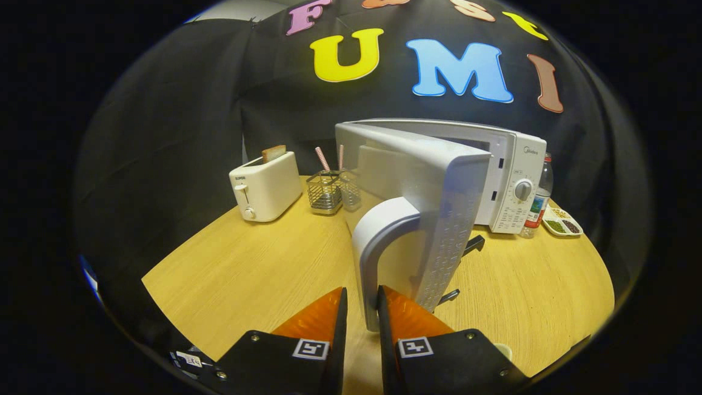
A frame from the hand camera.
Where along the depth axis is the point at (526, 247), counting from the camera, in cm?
28.2

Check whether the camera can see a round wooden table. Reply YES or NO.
YES.

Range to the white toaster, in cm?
46.1

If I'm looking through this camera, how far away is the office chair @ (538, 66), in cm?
Office chair not visible.

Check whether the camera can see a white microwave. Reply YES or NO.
YES.

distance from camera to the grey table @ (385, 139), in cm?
Not in this picture.

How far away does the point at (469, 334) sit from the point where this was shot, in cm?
5.5

